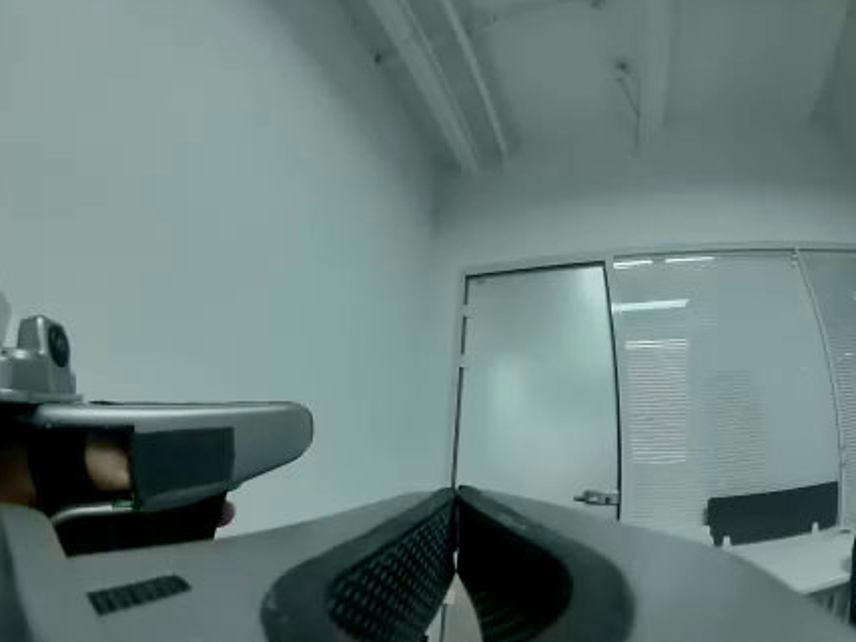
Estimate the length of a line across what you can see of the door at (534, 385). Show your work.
True size ≈ 87.4 cm
Endpoints: (460, 382), (616, 390)
Apparent size = √((616 − 460)² + (390 − 382)²) = 156 px
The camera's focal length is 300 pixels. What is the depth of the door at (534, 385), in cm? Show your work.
Distance = focal length × true size ÷ apparent size = 300 × 87.4 ÷ 156 = 168.1 cm
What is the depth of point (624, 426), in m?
1.386
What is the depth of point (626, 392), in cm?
143.7
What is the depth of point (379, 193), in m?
1.577
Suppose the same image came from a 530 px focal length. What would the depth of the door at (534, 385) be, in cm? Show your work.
Distance = focal length × true size ÷ apparent size = 530 × 87.4 ÷ 156 = 296.9 cm
